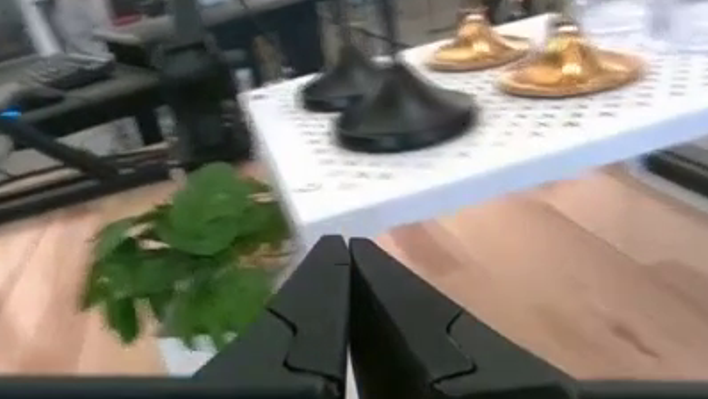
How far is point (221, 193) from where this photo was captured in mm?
288

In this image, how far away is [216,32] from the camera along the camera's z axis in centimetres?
113.0

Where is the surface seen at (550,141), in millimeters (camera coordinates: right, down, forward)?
(76, -23, 232)

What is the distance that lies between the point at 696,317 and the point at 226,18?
100.3 centimetres

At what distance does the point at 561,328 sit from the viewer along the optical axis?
1.199 feet

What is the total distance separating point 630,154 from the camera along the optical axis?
23.3 cm

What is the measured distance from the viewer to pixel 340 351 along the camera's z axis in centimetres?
6.6

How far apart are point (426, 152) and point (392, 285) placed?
166mm

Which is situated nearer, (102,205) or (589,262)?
(589,262)

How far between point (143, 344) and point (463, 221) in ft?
0.89

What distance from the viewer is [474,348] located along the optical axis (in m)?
0.07

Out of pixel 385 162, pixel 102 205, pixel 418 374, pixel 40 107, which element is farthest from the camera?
pixel 40 107

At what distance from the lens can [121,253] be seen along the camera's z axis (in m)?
0.28

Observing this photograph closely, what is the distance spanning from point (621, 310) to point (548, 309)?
4.1cm

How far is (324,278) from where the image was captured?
3.35 inches

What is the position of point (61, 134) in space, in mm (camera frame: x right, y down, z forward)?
(-536, -118, 1002)

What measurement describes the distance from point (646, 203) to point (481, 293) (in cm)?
16.5

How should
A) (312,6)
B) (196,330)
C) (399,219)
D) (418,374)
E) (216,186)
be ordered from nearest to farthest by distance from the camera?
1. (418,374)
2. (399,219)
3. (196,330)
4. (216,186)
5. (312,6)

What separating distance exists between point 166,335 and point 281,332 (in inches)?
8.87

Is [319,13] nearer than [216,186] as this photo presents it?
No

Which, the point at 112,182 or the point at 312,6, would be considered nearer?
the point at 112,182

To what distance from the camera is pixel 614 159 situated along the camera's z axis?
23.2cm

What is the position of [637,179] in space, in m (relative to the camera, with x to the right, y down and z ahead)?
(0.234, -0.018, 0.505)
